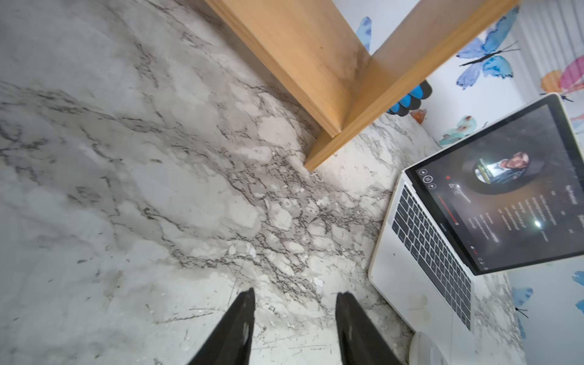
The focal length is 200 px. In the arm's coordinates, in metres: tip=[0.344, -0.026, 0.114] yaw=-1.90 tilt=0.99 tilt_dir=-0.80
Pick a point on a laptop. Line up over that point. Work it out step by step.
Laptop: pixel (485, 212)
Going straight down, the gripper lands at: (224, 287)
Offset right in the image ~ 0.414 m
Offset up in the image ~ 0.101 m
Image right, in the arm's axes = (cos(yaw), sin(yaw)) = (cos(-1.90), sin(-1.90)) = (-0.323, -0.946)
Image up, in the arm's axes = (-sin(yaw), cos(yaw)) = (0.946, -0.323)
Move = offset right * image right + offset up * image up = 0.414 * (-0.323, -0.946) + 0.101 * (0.946, -0.323) = (-0.038, -0.424) m
Target = tip + move = (0.344, -0.026) + (-0.038, -0.424) = (0.306, -0.450) m
Distance to move = sqrt((-0.038)**2 + (-0.424)**2) = 0.426 m
Lined up to begin with (within 0.02 m)? 0.426 >= 0.02, so no
